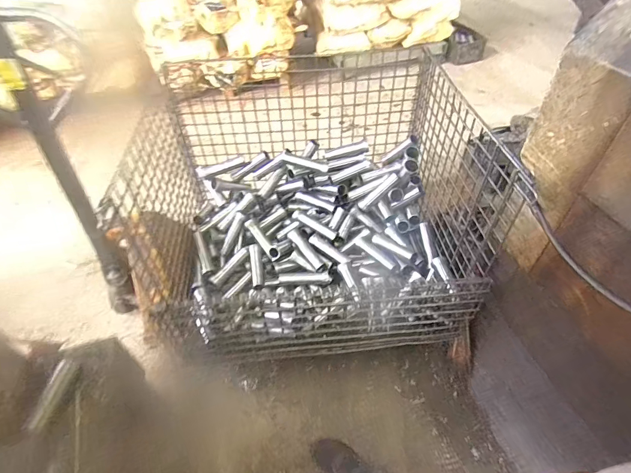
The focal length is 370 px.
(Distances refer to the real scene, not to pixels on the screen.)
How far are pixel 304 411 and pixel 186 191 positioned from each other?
92.3 centimetres

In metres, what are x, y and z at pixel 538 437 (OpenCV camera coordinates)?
(0.664, 0.598, 1.113)

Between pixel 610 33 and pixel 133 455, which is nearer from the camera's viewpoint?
pixel 610 33

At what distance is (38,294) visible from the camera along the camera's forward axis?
1656 mm

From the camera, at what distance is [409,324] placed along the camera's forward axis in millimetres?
1224

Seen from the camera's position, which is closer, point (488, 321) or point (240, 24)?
point (488, 321)

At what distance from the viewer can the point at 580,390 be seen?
0.941 metres

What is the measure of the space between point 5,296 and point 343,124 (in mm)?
1603

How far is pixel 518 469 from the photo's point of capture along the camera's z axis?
1145 millimetres

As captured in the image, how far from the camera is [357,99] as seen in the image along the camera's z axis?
4.806 feet

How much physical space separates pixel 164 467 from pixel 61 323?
888mm

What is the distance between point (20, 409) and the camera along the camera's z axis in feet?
2.521

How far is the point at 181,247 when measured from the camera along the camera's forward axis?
135.1 centimetres

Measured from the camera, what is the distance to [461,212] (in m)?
1.181

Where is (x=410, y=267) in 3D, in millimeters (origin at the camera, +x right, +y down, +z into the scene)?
(343, 113, 1354)

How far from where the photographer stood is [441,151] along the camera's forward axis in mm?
1265

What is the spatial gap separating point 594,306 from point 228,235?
1181mm

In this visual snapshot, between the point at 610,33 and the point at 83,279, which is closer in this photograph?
the point at 610,33

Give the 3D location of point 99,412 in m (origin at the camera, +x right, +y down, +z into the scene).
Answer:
(-0.464, 0.378, 0.805)

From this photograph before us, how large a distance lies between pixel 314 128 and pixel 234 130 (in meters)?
0.323

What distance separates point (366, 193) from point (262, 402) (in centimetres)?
87.2

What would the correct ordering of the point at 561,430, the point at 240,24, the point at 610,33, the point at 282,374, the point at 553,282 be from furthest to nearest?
the point at 240,24 → the point at 282,374 → the point at 561,430 → the point at 553,282 → the point at 610,33

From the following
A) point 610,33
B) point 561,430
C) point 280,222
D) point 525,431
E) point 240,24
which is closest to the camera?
point 610,33
